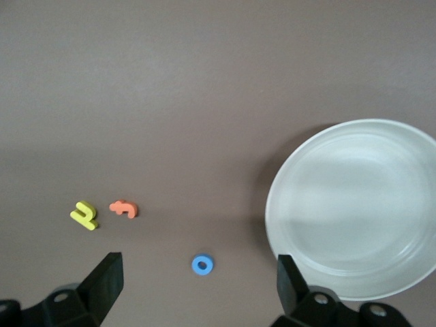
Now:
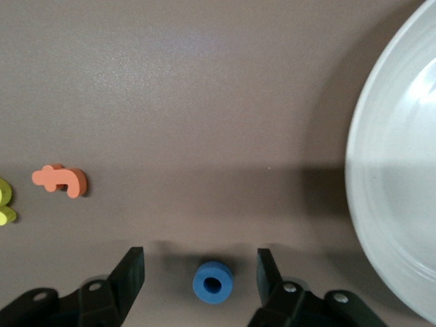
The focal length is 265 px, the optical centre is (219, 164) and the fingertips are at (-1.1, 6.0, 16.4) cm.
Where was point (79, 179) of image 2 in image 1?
[134, 209]
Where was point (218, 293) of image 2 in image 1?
[204, 269]
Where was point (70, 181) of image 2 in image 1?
[130, 210]
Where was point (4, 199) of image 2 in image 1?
[92, 216]
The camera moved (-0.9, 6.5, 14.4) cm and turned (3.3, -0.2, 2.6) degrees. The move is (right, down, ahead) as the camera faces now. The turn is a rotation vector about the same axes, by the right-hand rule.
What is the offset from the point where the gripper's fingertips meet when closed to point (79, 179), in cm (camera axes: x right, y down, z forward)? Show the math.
Same point in image 1: (134, 209)
Lens distortion: small
With the camera's turn undone = (134, 209) rotated by (-3.3, 0.2, -2.6) degrees = (137, 229)
Disparity in x = 137 − 79 = 58 px
Pixels from centre = 137 − 219 = -82 px
Depth = (focal length × move right − pixels from centre × move ahead) / disparity = (265 × (-0.9) − (-82) × 14.4) / 58 = (-238.5 − (-1180.8)) / 58 = 942.3 / 58 = 16.2 cm
Right of the camera = (x − centre x) × depth / focal length = (79 − 219) × 16.2 / 265 = -8.6 cm
Down from the camera = (y − centre y) × depth / focal length = (179 − 164) × 16.2 / 265 = 0.9 cm
From the fingertips = (right, down, depth) − fingertips = (-8.6, 0.9, 16.2) − (-1.1, 6.0, 16.4) = (-7.5, -5.1, -0.2) cm
Between the fingers? no
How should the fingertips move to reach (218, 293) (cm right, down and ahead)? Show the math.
Same point in image 1: (204, 269)
Lens distortion: small
With the camera's turn undone = (204, 269) rotated by (-3.3, 0.2, -2.6) degrees = (210, 288)
Disparity in x = 210 − 218 = -8 px, too small to triangulate
Depth by eye ≈ 16.3 cm
Right of the camera = (x − centre x) × depth / focal length = (218 − 219) × 16.3 / 265 = -0.1 cm
Down from the camera = (y − centre y) × depth / focal length = (293 − 164) × 16.3 / 265 = 7.9 cm
From the fingertips = (right, down, depth) − fingertips = (-0.1, 7.9, 16.3) − (-1.1, 6.0, 16.4) = (1.0, 1.9, -0.1) cm
Between the fingers? no
